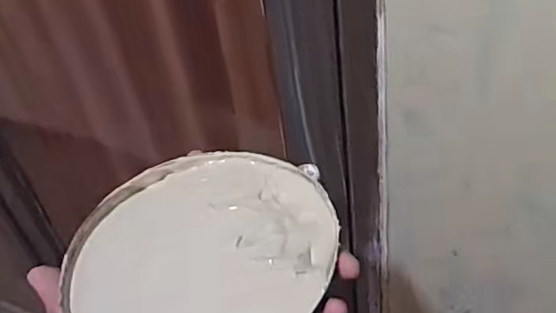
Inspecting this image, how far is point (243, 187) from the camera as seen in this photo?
34.5 cm

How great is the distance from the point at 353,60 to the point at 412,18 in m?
0.073

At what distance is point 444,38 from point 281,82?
17.1 cm

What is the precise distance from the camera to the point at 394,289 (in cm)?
59.2

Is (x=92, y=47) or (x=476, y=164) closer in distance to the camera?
(x=476, y=164)

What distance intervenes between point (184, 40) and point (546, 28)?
0.613m

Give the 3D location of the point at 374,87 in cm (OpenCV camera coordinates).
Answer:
(8.3, -5.7, 45.1)

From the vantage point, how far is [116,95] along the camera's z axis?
3.546 feet

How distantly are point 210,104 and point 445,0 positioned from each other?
0.603 metres

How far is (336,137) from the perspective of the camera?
1.696 feet

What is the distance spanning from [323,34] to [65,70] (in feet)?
2.575

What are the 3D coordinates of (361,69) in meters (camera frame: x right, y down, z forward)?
(0.071, -0.072, 0.449)

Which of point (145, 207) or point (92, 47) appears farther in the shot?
point (92, 47)

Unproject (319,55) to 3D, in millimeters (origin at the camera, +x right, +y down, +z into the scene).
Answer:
(38, -87, 468)

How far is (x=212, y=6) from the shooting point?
0.849m

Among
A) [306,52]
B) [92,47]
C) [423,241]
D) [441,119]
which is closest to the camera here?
[441,119]

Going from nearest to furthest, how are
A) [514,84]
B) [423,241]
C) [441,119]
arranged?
[514,84] < [441,119] < [423,241]

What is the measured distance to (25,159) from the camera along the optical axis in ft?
3.358

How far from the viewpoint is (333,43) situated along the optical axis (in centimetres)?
45.5

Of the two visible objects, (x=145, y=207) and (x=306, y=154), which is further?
(x=306, y=154)

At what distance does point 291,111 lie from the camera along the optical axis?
528mm

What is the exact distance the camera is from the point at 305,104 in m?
0.513

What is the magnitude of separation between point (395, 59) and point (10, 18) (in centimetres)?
85.8
